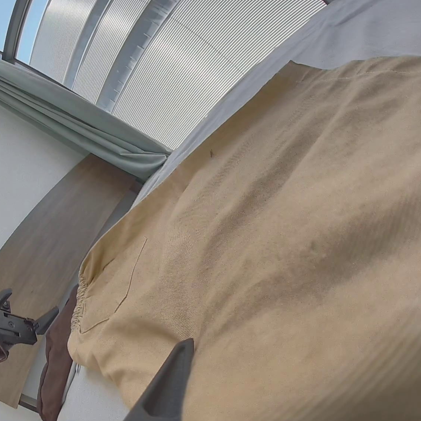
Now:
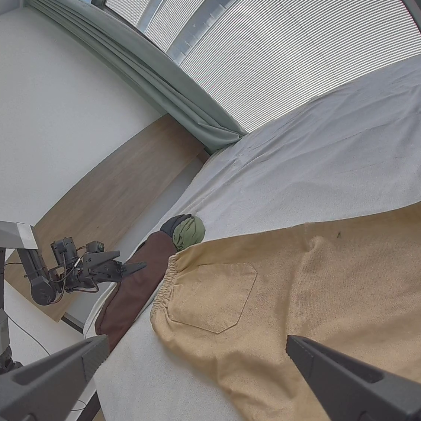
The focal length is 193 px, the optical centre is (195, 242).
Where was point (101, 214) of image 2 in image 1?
[33, 276]
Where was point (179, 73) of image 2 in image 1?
[93, 109]
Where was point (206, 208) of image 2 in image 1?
hidden
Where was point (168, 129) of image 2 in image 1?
[94, 168]
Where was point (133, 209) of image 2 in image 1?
[68, 262]
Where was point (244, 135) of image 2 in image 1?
[170, 153]
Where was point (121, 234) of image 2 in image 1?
[60, 293]
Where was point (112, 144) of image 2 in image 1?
[35, 197]
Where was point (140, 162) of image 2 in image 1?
[68, 209]
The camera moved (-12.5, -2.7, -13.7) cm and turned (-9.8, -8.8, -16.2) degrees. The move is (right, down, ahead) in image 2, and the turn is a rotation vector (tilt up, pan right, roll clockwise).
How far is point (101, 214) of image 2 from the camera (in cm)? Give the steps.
Same point in image 1: (33, 276)
Lens distortion: too large to triangulate
Depth ~ 98.1 cm
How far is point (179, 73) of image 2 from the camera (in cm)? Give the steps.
Same point in image 1: (93, 109)
Lens distortion: too large to triangulate
Depth ~ 98.3 cm
